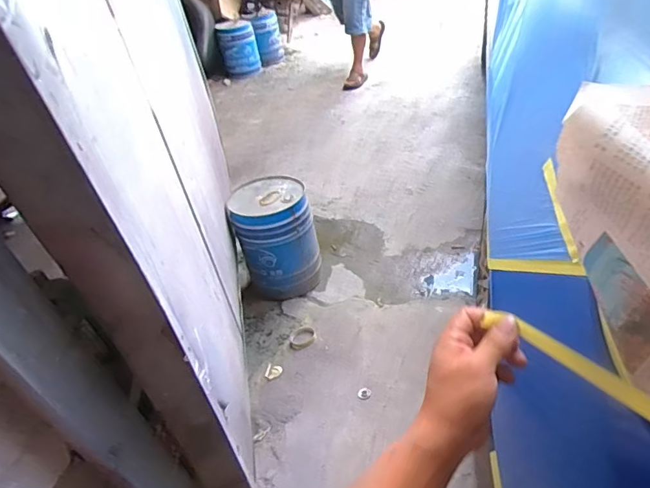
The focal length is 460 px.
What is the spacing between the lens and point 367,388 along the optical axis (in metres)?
1.201

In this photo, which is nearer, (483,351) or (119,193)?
(483,351)

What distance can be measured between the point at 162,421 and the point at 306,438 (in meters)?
0.497

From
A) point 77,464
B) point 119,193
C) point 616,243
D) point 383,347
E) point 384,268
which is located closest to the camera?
point 616,243

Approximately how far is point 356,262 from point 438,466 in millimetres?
1477

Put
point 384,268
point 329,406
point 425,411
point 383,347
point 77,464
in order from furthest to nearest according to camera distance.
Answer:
point 384,268, point 383,347, point 329,406, point 77,464, point 425,411

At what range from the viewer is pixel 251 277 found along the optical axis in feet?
5.878

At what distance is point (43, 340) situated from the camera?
536mm

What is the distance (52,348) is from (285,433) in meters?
0.734

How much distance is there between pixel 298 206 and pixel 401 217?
655mm

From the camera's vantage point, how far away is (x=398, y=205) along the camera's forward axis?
6.967ft

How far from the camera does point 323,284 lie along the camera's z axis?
1.733 meters

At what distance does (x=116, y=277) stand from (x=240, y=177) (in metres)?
2.149

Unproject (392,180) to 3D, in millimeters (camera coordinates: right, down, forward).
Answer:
(342, -310, 2317)

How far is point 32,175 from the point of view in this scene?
46.4 centimetres

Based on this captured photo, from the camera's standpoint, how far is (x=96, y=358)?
59.5 cm

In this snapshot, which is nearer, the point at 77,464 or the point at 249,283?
the point at 77,464

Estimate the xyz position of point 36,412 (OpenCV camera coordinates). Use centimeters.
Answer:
(-32.8, 19.5, 54.8)

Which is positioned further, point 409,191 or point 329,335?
point 409,191

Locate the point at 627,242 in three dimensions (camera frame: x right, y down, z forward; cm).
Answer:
(19.3, -0.1, 27.9)

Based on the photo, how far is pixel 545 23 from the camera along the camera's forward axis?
0.595 m

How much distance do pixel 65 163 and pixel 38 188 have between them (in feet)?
0.110

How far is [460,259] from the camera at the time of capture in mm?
1730
